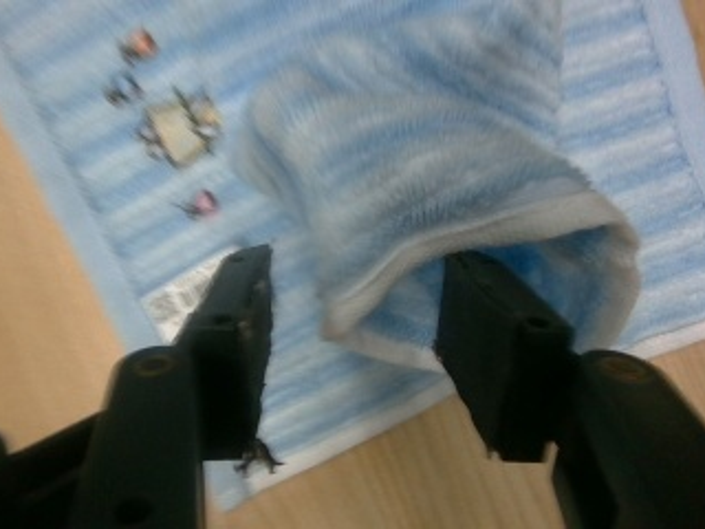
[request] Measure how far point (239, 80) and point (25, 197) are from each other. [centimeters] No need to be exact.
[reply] about 9 cm
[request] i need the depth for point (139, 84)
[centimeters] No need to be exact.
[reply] about 17 cm
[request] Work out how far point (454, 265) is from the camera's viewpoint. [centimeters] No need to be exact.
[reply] about 10 cm
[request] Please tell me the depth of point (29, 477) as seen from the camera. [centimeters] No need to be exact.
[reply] about 6 cm
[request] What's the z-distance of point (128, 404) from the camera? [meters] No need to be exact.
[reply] about 0.06 m
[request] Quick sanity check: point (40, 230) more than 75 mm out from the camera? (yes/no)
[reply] yes
